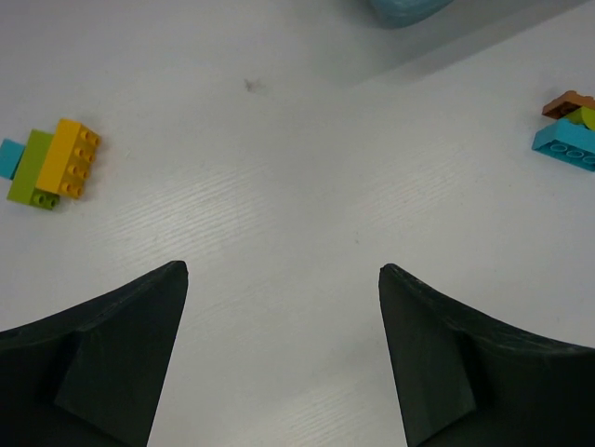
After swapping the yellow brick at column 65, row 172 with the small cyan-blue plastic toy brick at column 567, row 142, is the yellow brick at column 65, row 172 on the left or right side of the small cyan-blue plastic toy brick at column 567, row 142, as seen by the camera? Right
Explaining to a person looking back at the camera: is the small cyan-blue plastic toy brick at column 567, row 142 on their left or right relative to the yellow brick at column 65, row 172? Left
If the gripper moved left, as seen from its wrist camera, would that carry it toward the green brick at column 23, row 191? Yes
